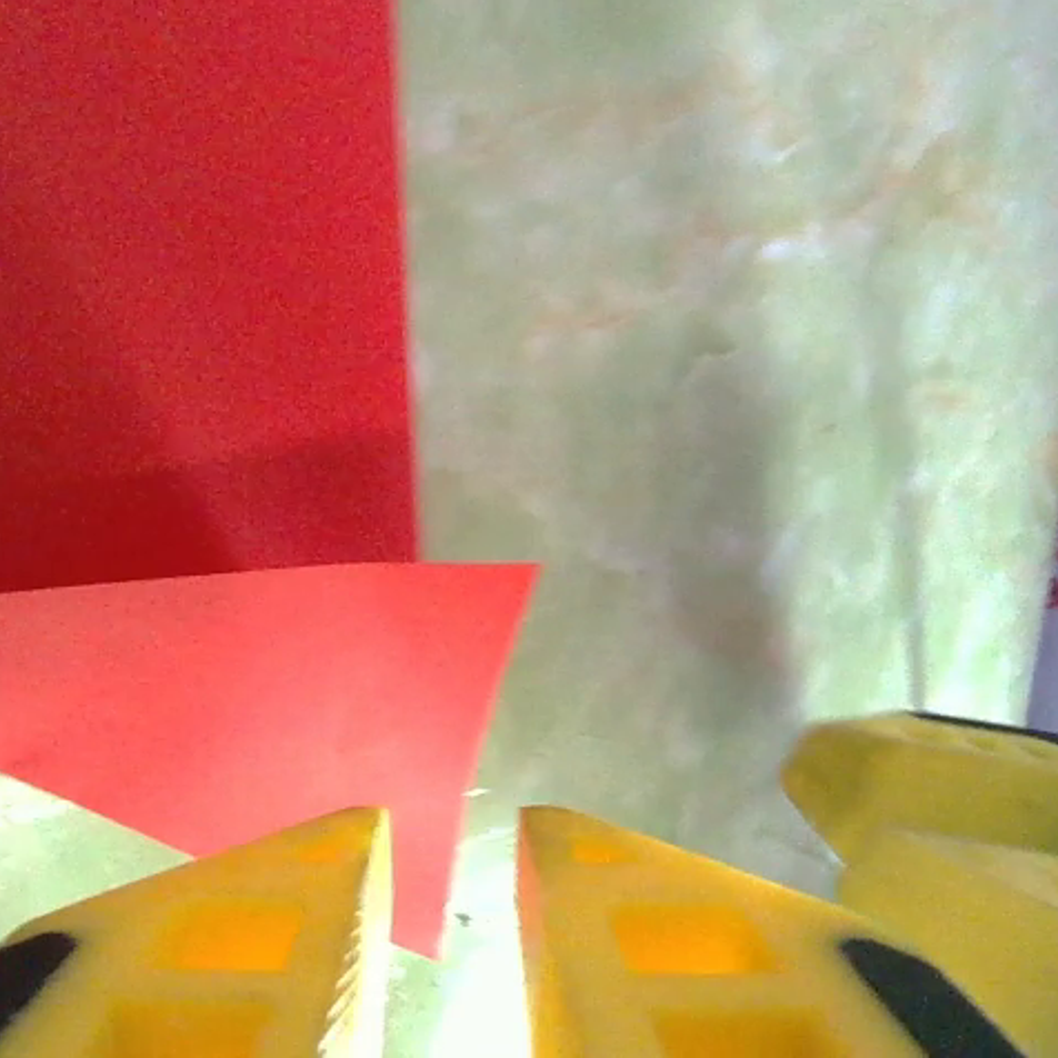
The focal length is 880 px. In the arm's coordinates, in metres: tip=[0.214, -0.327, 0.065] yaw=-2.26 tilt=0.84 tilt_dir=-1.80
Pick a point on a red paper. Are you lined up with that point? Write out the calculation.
Red paper: pixel (212, 712)
Where the gripper would land, going straight down: (197, 671)
Offset right in the image ≈ 0.002 m
Offset up in the image ≈ -0.007 m
Image right, in the arm's axes = (cos(yaw), sin(yaw)) = (cos(-2.26), sin(-2.26)) = (-0.636, -0.772)
Image up, in the arm's axes = (-sin(yaw), cos(yaw)) = (0.772, -0.636)
Move = offset right · image right + offset up · image up = 0.002 · (-0.636, -0.772) + (-0.007) · (0.772, -0.636) = (-0.007, 0.003) m
Target = tip + move = (0.214, -0.327) + (-0.007, 0.003) = (0.207, -0.324) m
Length of the move = √((-0.007)² + 0.003²) = 0.008 m
Lined up (within 0.02 m)? 0.008 < 0.02, so yes
